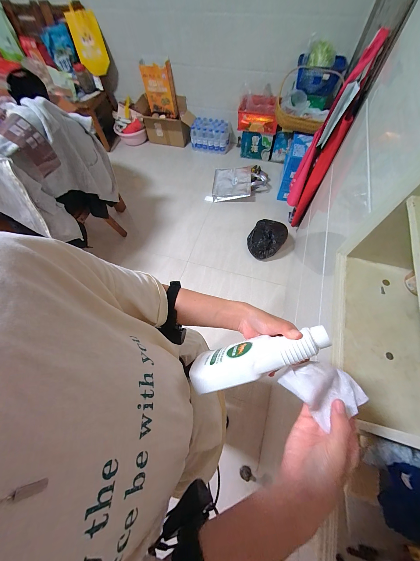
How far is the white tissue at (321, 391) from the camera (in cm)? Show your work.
Edge pixels: (302, 364), (352, 417)
Real span ≈ 9.6 cm
Apparent span = √((352 − 302)² + (417 − 364)²) = 73 px
Focal length ≈ 200 px
Distance = focal length × real span / apparent span = 200 × 9.6 / 73 = 26.3 cm
